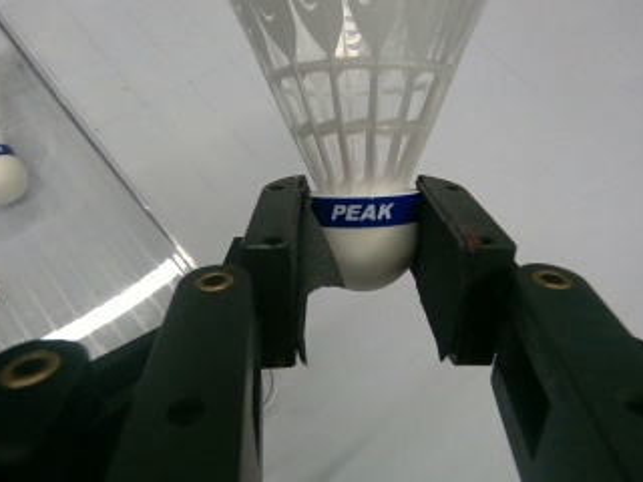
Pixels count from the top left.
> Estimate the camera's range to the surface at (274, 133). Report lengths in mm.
Somewhere near 256 millimeters.
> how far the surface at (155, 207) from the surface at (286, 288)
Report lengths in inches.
Estimated: 6.8 inches.
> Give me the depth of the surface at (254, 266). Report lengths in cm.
I'd estimate 8.1 centimeters.
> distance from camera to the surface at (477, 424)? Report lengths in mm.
The camera is 205 millimeters from the surface at (477, 424).
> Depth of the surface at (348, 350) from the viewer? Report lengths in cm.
It's roughly 21.3 centimeters from the lens.
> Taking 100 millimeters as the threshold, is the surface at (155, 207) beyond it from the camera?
yep
